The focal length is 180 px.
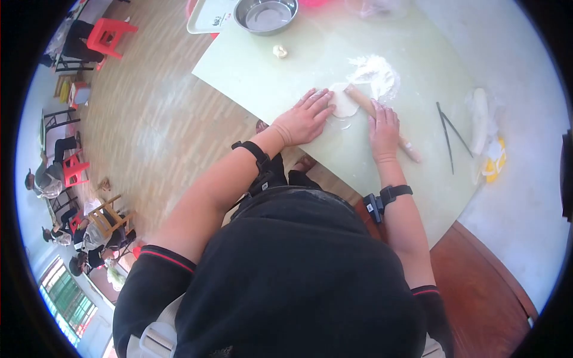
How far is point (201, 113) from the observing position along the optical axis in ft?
3.333

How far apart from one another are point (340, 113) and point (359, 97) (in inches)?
2.43

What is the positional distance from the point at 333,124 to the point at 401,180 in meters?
0.201

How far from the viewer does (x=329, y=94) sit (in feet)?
1.242

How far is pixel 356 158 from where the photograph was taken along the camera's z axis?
0.437 metres

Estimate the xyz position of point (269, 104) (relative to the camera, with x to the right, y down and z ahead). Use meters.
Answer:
(-0.062, -0.163, 0.395)

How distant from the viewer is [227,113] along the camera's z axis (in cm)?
103.2

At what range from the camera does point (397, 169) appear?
1.177 ft

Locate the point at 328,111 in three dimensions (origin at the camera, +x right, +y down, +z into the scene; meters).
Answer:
(0.069, -0.140, 0.377)

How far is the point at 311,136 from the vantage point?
391 millimetres

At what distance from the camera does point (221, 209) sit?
26.5 cm

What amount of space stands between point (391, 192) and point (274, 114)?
30.5 centimetres

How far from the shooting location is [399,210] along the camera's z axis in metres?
0.310

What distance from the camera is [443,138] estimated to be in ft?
1.394

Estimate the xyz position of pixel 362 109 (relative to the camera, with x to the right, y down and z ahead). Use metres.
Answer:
(0.158, -0.159, 0.401)
